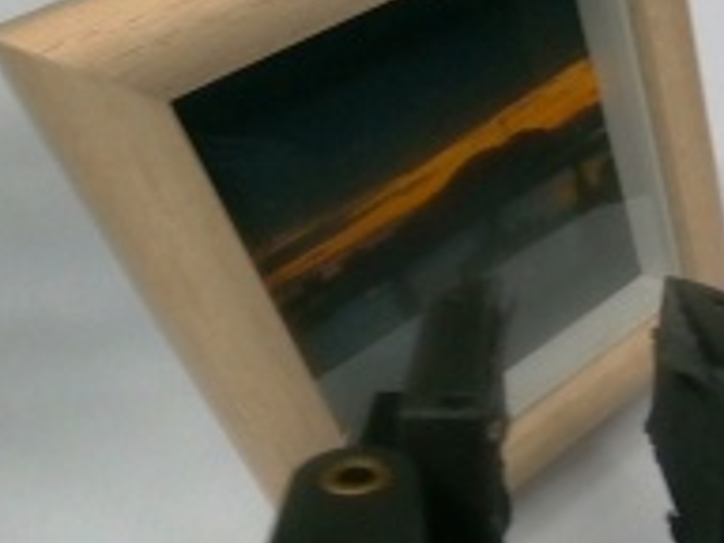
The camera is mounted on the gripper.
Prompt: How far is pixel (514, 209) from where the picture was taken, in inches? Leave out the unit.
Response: 6.5

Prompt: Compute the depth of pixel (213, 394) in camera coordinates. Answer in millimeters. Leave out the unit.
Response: 142

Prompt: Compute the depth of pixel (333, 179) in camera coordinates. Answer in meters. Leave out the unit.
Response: 0.145

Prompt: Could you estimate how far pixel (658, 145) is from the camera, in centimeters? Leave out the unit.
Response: 17.2

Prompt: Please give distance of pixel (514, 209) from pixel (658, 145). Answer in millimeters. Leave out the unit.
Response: 37

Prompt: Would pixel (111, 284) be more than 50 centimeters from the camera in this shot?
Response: no

